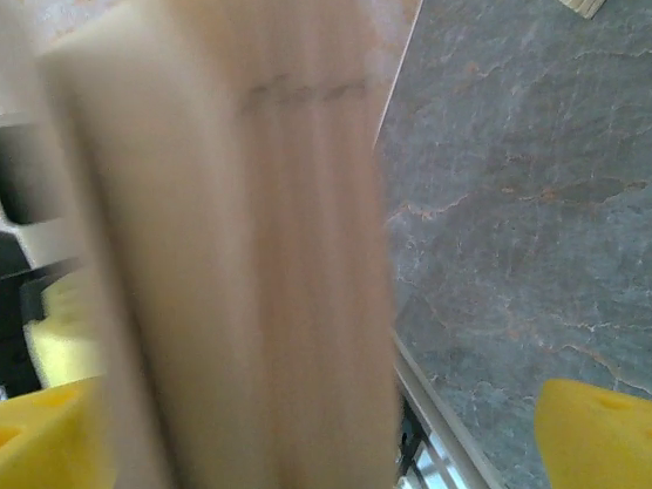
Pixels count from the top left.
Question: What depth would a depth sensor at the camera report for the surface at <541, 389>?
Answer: About 3.5 in.

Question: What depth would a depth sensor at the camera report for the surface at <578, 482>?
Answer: About 3.0 in.

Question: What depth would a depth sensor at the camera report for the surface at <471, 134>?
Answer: About 16.4 in.

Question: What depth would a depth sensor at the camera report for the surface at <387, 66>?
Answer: About 26.9 in.

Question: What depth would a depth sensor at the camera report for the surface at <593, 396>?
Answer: About 3.2 in.

